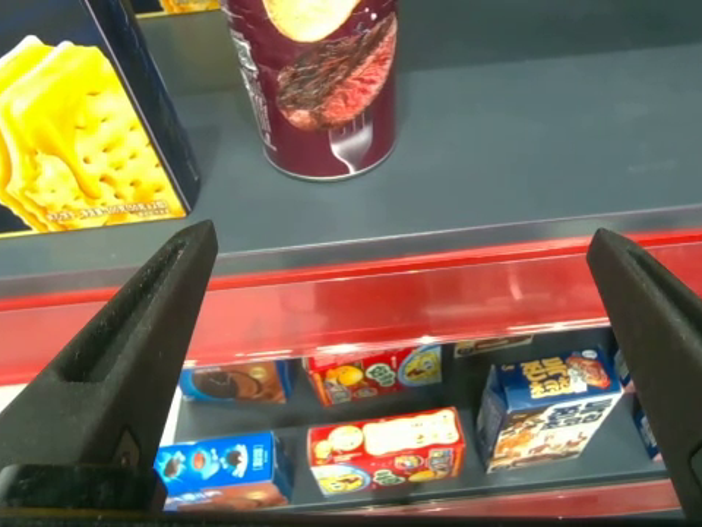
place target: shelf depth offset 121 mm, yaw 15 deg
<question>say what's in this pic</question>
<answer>A gripper's two dark fingers in front of grey shelves with red edges, stocked with packaged food.</answer>
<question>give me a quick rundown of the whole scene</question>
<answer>Two grey shelf levels with red front edges are in view, with two black gripper fingers reaching in from the sides. The upper level has a maroon can and a dark box with yellow crackers on it. The lower level holds several blue, red and navy snack boxes.</answer>
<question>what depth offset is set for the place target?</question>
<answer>121 mm</answer>
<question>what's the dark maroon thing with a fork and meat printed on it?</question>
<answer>a food can</answer>
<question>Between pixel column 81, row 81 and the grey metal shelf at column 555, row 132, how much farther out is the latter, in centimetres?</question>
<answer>6.6 cm</answer>
